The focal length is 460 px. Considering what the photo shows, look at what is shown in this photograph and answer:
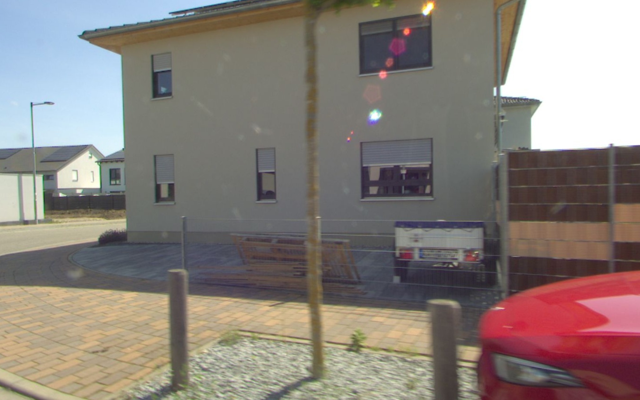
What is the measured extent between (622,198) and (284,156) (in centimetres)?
788

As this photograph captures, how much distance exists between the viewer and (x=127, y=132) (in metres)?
13.3

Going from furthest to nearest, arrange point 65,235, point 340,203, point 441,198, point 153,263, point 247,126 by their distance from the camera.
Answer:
1. point 65,235
2. point 247,126
3. point 340,203
4. point 441,198
5. point 153,263

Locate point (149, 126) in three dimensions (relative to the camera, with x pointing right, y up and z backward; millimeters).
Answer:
(-4863, 2003, -13036)

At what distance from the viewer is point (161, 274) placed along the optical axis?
8.42 m

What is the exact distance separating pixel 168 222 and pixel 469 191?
26.3ft

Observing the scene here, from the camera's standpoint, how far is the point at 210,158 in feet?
40.7

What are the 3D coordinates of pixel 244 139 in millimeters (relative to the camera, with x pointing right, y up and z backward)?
(-1984, 1525, -12055)

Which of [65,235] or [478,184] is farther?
[65,235]

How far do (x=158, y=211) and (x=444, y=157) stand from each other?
790cm

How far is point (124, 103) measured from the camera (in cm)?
1325

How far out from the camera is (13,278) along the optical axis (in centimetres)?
855

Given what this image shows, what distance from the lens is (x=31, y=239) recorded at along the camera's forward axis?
16.7 m

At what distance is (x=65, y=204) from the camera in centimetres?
4229

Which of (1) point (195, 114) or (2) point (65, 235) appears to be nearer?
(1) point (195, 114)

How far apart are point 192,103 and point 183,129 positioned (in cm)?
72

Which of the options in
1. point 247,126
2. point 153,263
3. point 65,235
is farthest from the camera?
point 65,235

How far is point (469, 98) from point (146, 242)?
9111 mm

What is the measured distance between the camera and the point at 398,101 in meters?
10.8

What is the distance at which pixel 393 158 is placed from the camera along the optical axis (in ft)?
35.6

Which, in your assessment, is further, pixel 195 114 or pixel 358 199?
pixel 195 114

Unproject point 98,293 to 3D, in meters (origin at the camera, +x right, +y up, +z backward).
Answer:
(-3.43, -1.39, -7.01)

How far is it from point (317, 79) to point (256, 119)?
28.3ft
